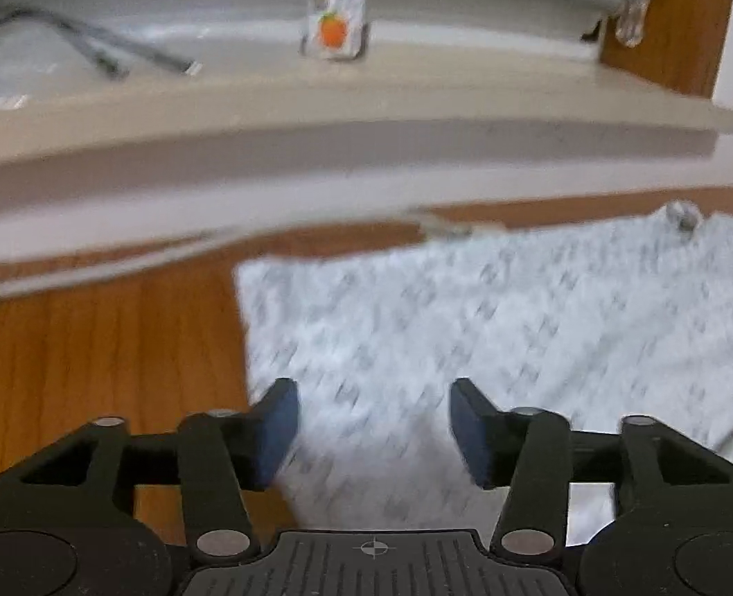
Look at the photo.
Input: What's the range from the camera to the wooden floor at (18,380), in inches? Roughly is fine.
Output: Approximately 9 inches.
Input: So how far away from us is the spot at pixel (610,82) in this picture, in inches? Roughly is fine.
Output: Looks like 16 inches.
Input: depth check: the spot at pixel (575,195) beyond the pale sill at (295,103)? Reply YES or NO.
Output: YES
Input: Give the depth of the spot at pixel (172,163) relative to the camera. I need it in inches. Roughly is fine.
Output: It's 12 inches away.
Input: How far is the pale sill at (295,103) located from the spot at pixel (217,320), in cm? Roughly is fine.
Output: roughly 13 centimetres
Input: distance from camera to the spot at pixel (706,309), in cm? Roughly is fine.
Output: Depth: 31 centimetres.
